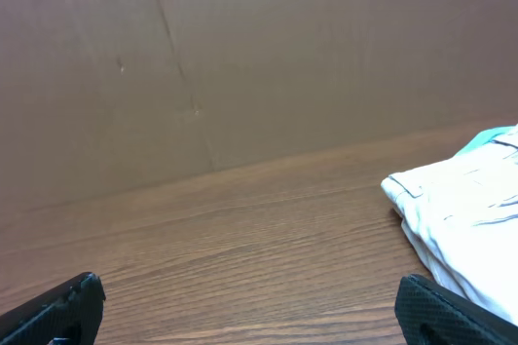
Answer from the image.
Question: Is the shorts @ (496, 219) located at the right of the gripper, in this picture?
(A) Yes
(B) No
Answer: (A)

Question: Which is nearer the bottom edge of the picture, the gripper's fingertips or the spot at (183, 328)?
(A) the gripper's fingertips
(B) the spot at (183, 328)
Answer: (B)

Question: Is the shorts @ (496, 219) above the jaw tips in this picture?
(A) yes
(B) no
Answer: (A)

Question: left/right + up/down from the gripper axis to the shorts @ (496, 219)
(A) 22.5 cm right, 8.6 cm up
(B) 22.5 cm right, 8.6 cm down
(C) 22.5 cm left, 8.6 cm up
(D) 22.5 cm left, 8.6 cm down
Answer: (B)

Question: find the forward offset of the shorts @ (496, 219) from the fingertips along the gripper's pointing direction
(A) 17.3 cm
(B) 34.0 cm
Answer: (A)

